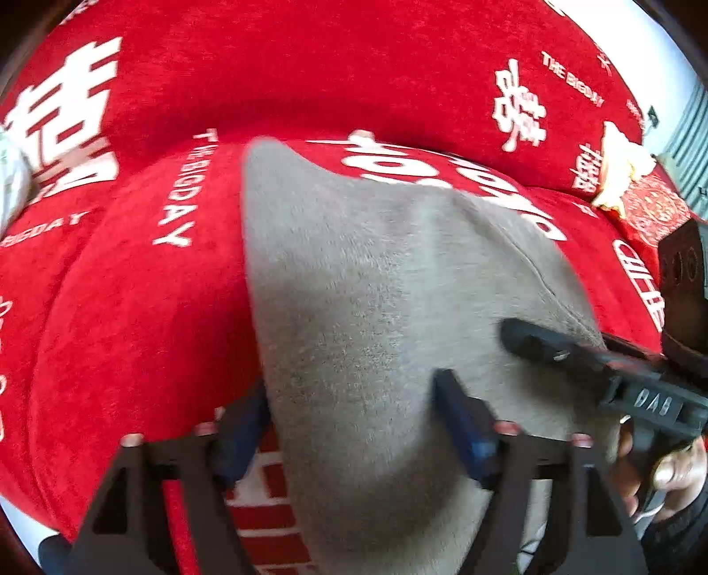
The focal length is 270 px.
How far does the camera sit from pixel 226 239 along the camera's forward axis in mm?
193

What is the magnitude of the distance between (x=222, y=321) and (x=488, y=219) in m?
0.189

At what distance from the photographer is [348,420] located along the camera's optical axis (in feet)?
0.320

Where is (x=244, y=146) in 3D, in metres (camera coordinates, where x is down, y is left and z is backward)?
(-0.229, 0.166, -0.329)

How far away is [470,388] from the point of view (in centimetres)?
11.4

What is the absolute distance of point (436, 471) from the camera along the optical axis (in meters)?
0.091

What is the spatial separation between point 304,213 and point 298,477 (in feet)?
0.449

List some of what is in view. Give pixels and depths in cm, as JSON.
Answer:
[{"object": "grey knitted garment", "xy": [376, 310], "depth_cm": 12.2}]

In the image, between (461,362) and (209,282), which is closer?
(461,362)

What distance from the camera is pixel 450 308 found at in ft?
0.446

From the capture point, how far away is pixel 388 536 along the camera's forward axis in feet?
0.253

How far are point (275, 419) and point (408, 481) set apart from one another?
58 mm

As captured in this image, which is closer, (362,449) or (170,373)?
(362,449)

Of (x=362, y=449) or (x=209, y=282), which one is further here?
(x=209, y=282)

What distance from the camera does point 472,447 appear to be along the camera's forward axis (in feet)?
0.226

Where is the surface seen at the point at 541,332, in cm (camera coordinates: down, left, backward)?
(1.5, -9.3, -11.5)

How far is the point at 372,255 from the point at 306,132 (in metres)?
0.336

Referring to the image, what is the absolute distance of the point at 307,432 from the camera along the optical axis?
9.6 centimetres
